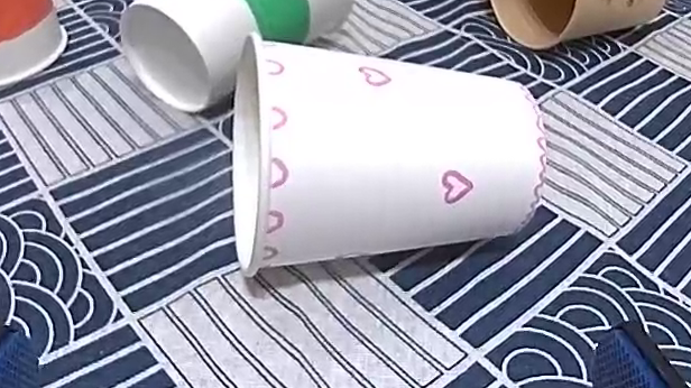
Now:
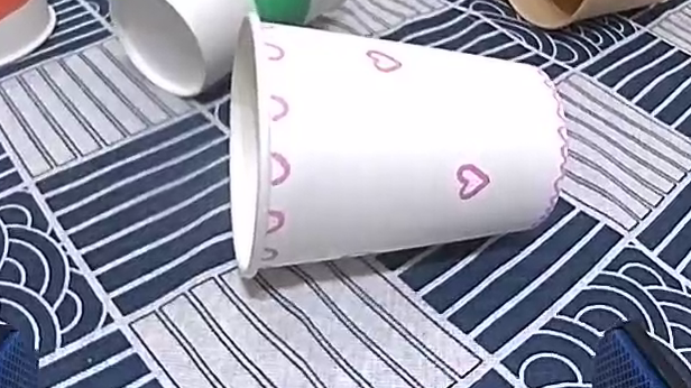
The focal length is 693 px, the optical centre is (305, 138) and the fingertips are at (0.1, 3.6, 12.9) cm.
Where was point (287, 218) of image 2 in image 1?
[285, 218]
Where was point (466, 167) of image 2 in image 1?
[450, 174]
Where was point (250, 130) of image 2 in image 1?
[252, 142]
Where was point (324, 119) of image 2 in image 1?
[320, 129]
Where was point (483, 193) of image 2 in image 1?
[466, 198]
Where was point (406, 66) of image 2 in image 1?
[396, 81]
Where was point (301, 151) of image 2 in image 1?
[298, 159]
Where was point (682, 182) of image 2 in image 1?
[662, 192]
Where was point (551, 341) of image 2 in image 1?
[533, 337]
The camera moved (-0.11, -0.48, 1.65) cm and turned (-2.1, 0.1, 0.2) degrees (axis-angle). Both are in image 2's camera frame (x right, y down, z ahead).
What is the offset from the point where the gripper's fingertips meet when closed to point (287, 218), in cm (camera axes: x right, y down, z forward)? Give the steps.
In image 1: (285, 218)
Lens distortion: small
With the camera's turn undone = (285, 218) rotated by (2.1, -0.1, -0.2) degrees = (284, 192)
Parallax in y = 192 − 218 = -26 px
Pixels from centre = 192 − 138 = 54 px
Depth = (focal length × move down − pixels from centre × move ahead) ÷ parallax = (693 × (-0.48) − 54 × 1.65) ÷ (-26) = (-332.64 − 89.1) ÷ (-26) = -421.74 ÷ (-26) = 16.2 cm
Right of the camera = (x − centre x) × depth ÷ focal length = (287 − 305) × 16.2 ÷ 693 = -0.4 cm
Down from the camera = (y − centre y) × depth ÷ focal length = (218 − 138) × 16.2 ÷ 693 = 1.9 cm
From the fingertips = (right, down, depth) − fingertips = (-0.4, 1.9, 16.2) − (0.1, 3.6, 12.9) = (-0.5, -1.7, 3.3) cm
Would closing now pinch that exact spot? no
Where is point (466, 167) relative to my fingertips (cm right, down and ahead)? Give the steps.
In image 1: (450, 174)
Lens distortion: small
With the camera's turn undone = (450, 174) rotated by (2.1, -0.1, -0.2) degrees = (449, 148)
Parallax in y = 148 − 167 = -19 px
Pixels from centre = 148 − 138 = 10 px
Depth = (focal length × move down − pixels from centre × move ahead) ÷ parallax = (693 × (-0.48) − 10 × 1.65) ÷ (-19) = (-332.64 − 16.5) ÷ (-19) = -349.14 ÷ (-19) = 18.4 cm
Right of the camera = (x − centre x) × depth ÷ focal length = (466 − 305) × 18.4 ÷ 693 = 4.3 cm
Down from the camera = (y − centre y) × depth ÷ focal length = (167 − 138) × 18.4 ÷ 693 = 0.8 cm
From the fingertips = (right, down, depth) − fingertips = (4.3, 0.8, 18.4) − (0.1, 3.6, 12.9) = (4.2, -2.8, 5.5) cm
Would closing now pinch that exact spot? no
